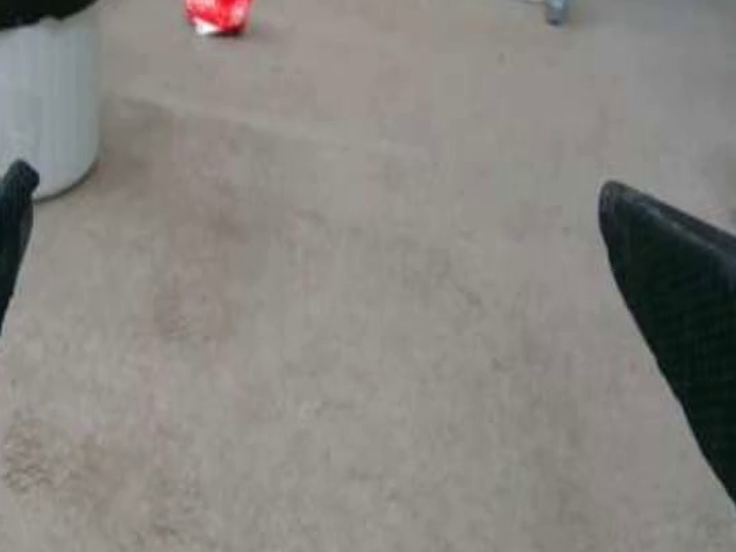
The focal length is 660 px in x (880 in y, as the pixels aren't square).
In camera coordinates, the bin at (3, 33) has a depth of 651 millimeters.
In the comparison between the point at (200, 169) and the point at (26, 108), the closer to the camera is the point at (26, 108).
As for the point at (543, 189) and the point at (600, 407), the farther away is the point at (543, 189).
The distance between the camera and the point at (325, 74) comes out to 1173 millimeters.
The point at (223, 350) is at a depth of 642 millimeters.
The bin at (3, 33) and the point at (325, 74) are 612 millimeters apart.
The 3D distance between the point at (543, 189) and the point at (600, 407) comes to 360 millimeters.
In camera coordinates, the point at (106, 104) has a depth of 968 millimeters.
